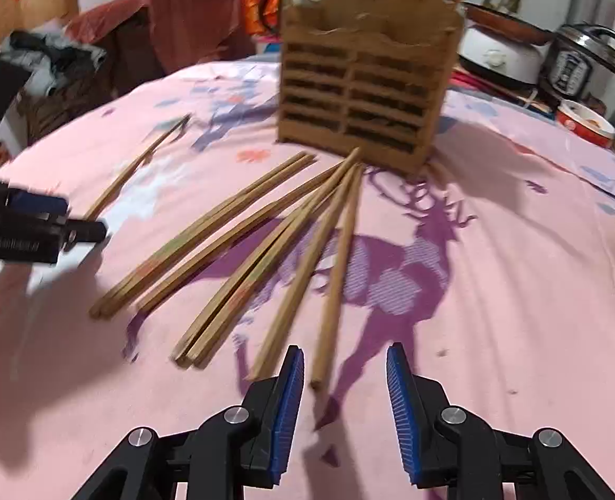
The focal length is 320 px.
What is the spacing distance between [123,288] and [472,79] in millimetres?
852

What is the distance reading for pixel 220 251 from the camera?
0.196 meters

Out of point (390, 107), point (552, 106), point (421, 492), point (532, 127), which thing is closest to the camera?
point (421, 492)

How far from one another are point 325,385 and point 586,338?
170 mm

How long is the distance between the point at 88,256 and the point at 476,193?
12.32 inches

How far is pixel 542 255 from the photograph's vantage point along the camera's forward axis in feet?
0.643

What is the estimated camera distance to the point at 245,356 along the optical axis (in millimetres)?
148

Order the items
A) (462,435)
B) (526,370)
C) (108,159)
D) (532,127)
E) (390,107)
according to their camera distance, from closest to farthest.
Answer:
(462,435), (526,370), (390,107), (108,159), (532,127)

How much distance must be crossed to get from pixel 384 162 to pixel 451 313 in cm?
15.4

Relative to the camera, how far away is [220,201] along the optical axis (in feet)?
0.769

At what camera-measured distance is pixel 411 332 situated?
0.155 metres

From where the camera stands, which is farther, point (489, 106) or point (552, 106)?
point (552, 106)

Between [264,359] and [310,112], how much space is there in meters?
0.220

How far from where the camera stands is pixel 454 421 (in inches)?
2.54

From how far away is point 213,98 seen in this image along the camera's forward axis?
412 millimetres

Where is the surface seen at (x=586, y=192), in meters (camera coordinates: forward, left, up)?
(0.277, -0.330, 0.078)

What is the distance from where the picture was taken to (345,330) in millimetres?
157

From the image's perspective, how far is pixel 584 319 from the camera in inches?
6.04

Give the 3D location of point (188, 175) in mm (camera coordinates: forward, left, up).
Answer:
(261, 103, 64)

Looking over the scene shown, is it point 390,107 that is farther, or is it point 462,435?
point 390,107

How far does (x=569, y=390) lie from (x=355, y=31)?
287 millimetres

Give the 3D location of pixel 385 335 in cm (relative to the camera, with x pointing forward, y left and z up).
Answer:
(15.5, -3.8, -4.3)

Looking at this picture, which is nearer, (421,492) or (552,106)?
(421,492)
